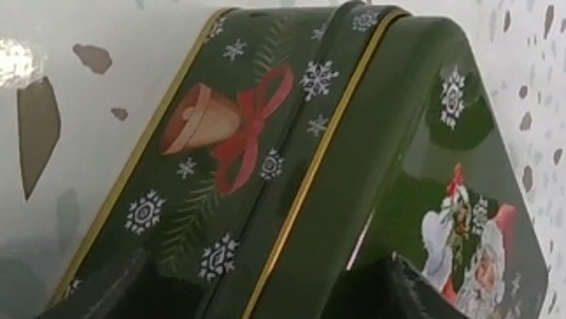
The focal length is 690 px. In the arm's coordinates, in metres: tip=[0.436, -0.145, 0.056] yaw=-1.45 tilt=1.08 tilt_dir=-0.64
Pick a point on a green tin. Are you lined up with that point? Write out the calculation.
Green tin: at (321, 141)
Where the gripper would land, going straight down: (122, 233)
Error right in the image ≈ 0.004 m
Error up in the image ≈ 0.028 m
Image right, in the arm's axes = (cos(yaw), sin(yaw)) = (cos(-1.45), sin(-1.45)) = (0.121, -0.993)
Image up, in the arm's axes = (-sin(yaw), cos(yaw)) = (0.993, 0.121)
Move = error right · image right + error up · image up = 0.004 · (0.121, -0.993) + 0.028 · (0.993, 0.121) = (0.028, -0.001) m
New position = tip + move = (0.436, -0.145) + (0.028, -0.001) = (0.464, -0.146) m
Distance to move = √(0.028² + (-0.001)²) = 0.028 m
Lined up (within 0.02 m)? 0.028 ≥ 0.02, so no
